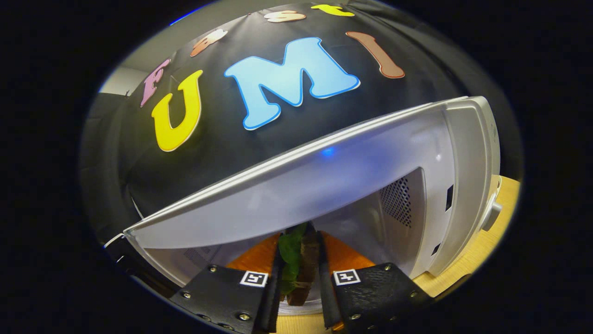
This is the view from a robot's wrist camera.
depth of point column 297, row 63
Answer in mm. 321 mm
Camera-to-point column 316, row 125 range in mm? 361 mm
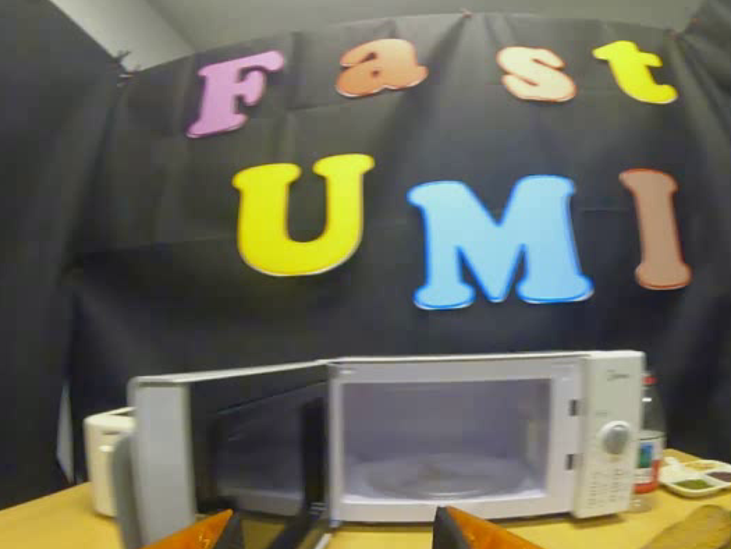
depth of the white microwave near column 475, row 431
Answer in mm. 530 mm
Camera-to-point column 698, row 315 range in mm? 784 mm
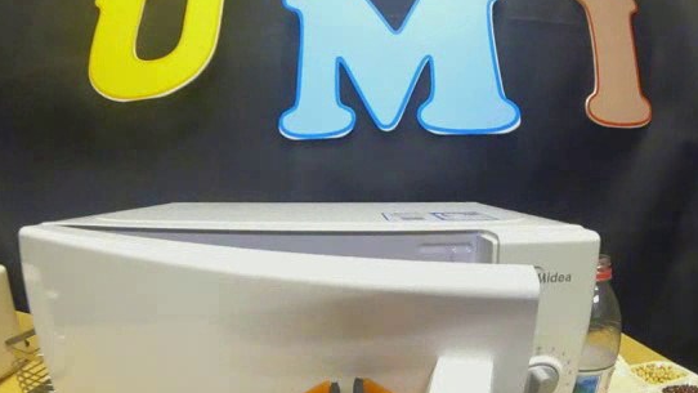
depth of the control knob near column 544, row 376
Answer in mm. 220 mm
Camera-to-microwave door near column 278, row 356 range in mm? 153 mm
